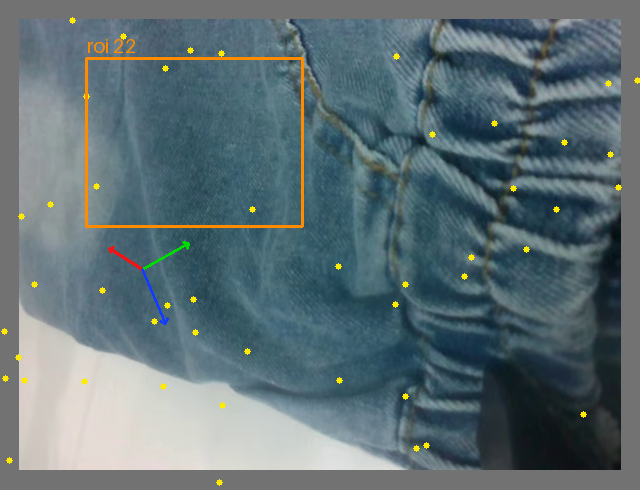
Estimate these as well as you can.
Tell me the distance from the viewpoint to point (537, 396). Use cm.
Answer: 10.8 centimetres
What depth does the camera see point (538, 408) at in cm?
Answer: 10.4 centimetres
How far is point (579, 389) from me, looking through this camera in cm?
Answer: 10.8 centimetres
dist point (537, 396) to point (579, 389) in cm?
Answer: 0.8 centimetres
